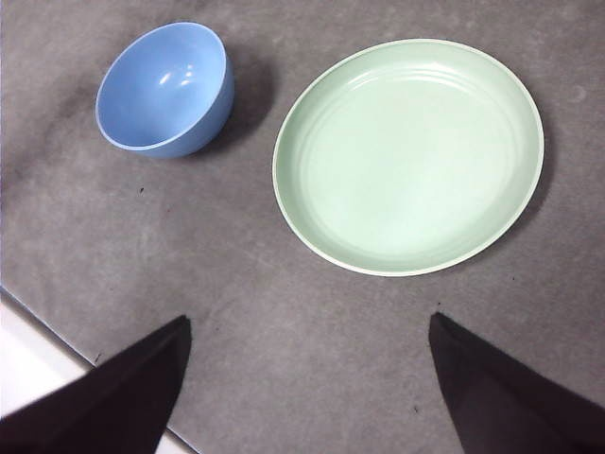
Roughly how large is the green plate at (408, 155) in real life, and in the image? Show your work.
True span ≈ 19.7 cm
Edge pixels: (285, 218), (530, 96)
Span in pixels = √((530 − 285)² + (218 − 96)²) = 274 px
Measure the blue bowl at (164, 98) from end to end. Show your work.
True span ≈ 13.0 cm
Edge pixels: (99, 90), (233, 90)
Span in pixels = 233 − 99 = 134 px
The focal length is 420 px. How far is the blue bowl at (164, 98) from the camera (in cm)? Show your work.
Depth = focal length × true span ÷ span in pixels = 420 × 13.0 ÷ 134 = 40.7 cm
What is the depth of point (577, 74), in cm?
32.7
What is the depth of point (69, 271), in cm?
41.3
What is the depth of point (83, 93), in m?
0.500
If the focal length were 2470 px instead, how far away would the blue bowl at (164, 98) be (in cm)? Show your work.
Depth = focal length × true span ÷ span in pixels = 2470 × 13.0 ÷ 134 = 239.6 cm
